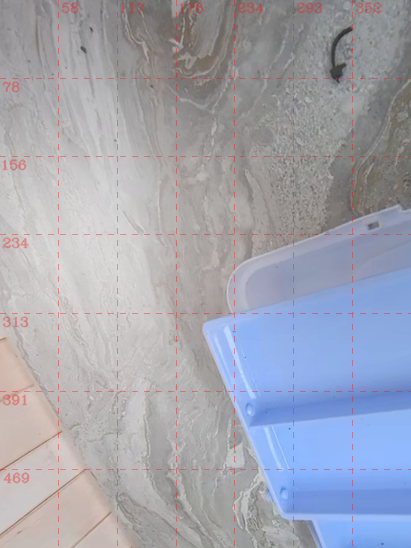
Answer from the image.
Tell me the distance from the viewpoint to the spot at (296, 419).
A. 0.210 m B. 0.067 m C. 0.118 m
A
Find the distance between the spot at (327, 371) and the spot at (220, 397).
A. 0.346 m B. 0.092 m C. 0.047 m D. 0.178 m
D
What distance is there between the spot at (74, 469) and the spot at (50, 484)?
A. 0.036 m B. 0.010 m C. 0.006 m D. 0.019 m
A
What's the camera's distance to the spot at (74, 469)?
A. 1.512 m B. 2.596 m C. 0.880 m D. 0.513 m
D
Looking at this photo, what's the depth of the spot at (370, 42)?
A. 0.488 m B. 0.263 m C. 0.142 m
B
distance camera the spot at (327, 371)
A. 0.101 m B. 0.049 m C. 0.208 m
C
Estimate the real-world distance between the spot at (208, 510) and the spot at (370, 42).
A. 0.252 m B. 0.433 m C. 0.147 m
B
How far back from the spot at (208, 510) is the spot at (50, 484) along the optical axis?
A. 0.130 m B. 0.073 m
B
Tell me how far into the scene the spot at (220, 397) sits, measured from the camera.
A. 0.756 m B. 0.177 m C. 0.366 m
C
